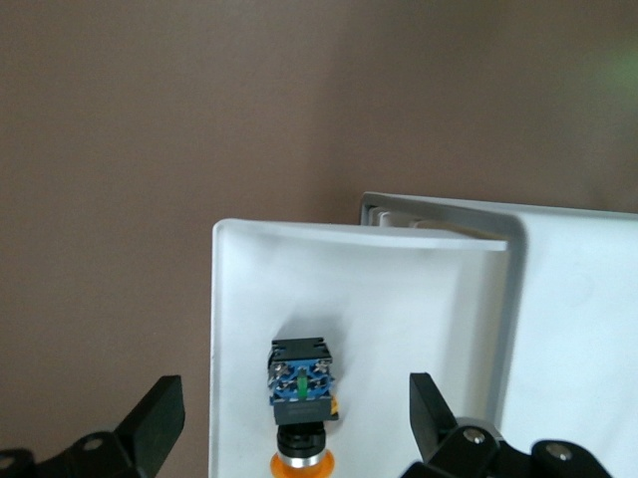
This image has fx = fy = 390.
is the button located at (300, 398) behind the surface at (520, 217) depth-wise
Yep
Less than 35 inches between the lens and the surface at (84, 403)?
Yep
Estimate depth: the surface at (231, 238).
Looks like 8.4 inches.
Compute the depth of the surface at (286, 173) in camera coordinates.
Estimated at 16.7 inches.
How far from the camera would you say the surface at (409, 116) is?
It's about 17.1 inches away.
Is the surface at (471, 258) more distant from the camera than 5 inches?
Yep
